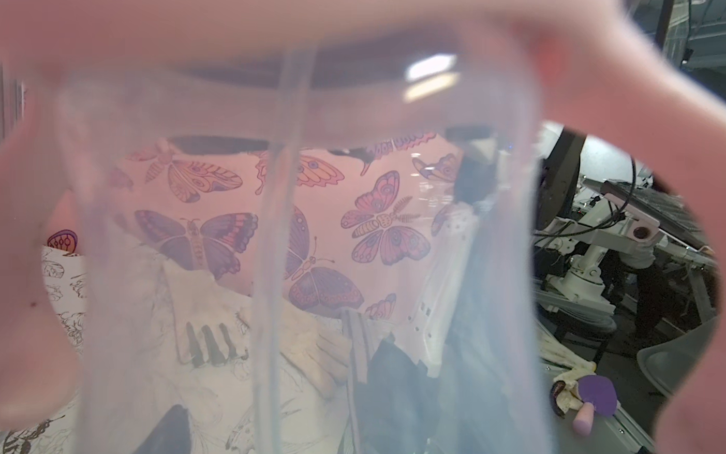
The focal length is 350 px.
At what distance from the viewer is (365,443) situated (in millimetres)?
181

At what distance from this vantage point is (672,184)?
8.5cm

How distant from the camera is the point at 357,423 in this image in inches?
7.24

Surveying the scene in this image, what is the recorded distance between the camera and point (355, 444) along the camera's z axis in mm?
173

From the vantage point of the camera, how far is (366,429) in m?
0.182

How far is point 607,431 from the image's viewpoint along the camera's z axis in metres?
0.689
